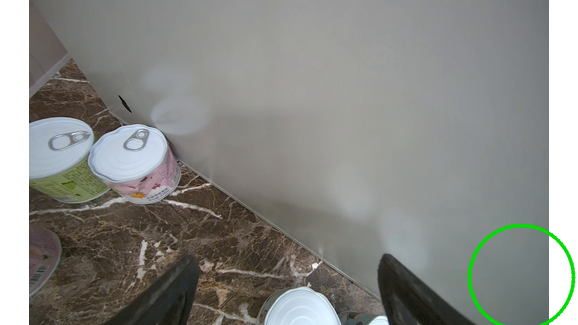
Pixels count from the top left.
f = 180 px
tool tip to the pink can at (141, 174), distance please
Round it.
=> 20 cm.
